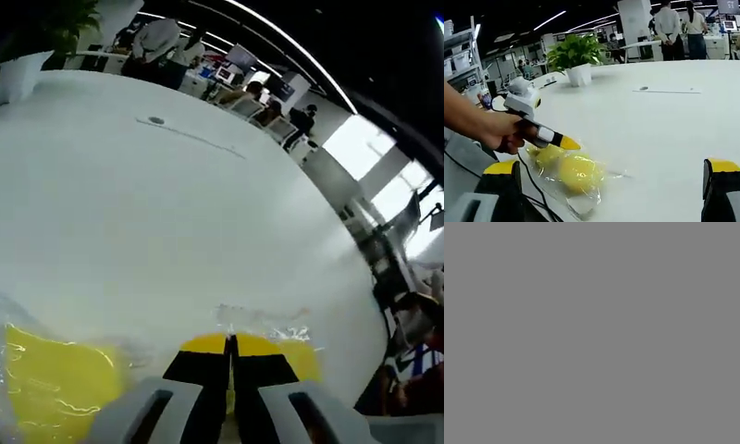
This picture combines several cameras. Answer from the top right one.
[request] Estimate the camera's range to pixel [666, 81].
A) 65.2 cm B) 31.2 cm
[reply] A) 65.2 cm
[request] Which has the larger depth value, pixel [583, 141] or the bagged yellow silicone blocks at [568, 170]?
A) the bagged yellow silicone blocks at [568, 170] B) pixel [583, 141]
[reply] B) pixel [583, 141]
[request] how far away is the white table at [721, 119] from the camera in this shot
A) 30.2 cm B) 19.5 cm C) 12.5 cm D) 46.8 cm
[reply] A) 30.2 cm
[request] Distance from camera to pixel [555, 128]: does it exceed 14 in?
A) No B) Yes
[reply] B) Yes
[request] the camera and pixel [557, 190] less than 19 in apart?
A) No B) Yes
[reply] B) Yes
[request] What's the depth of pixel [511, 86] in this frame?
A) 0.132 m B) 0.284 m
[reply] B) 0.284 m
